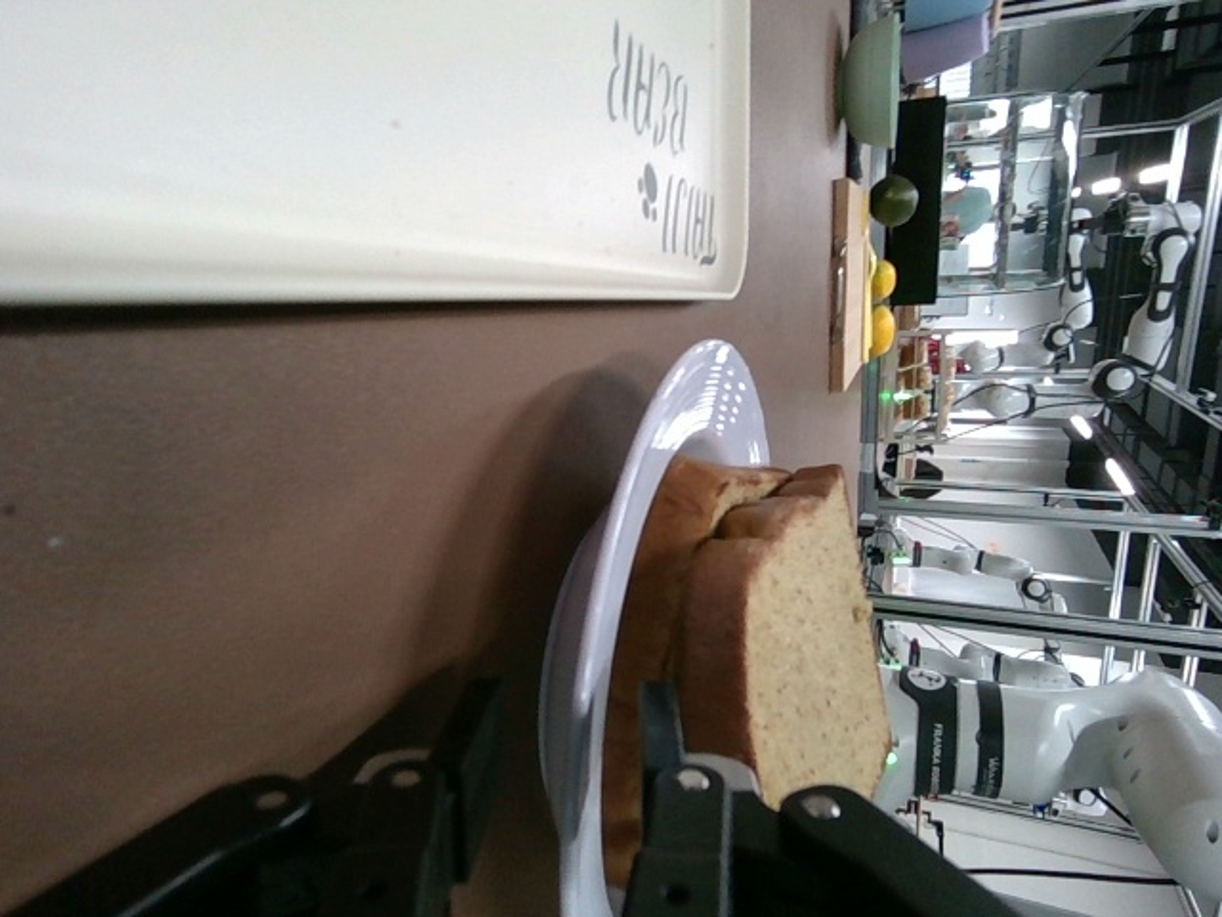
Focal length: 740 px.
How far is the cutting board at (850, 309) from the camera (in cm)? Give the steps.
Actual span ≈ 23.4 cm
Endpoints: (849, 387), (853, 182)
Apparent span = √((853 - 849)² + (387 - 182)²) = 205 px
Distance = focal length × actual span / apparent span = 740 × 23.4 / 205 = 84.5 cm
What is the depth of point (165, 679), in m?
0.099
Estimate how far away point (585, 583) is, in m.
0.196
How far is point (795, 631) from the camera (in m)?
0.206
